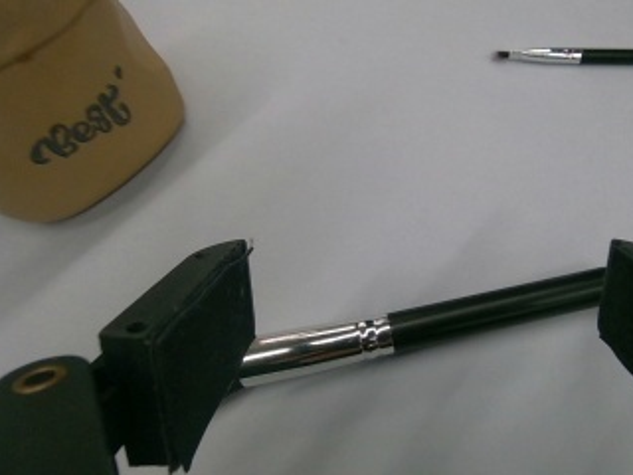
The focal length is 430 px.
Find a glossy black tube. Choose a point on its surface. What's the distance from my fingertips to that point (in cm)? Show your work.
Where the fingertips would meet: pixel (418, 266), depth ≈ 11.4 cm
Glossy black tube: pixel (424, 325), depth ≈ 13.1 cm
Ahead = object depth − fingertip depth = 13.1 − 11.4 = 1.7 cm
Right of the fingertips ≈ 0.3 cm
Down from the fingertips ≈ 1.9 cm
Total distance = √(ahead² + right² + down²) = √(1.7² + 0.3² + 1.9²) = 2.6 cm
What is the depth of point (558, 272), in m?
0.144
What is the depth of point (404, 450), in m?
0.123
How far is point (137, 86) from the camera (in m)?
0.149
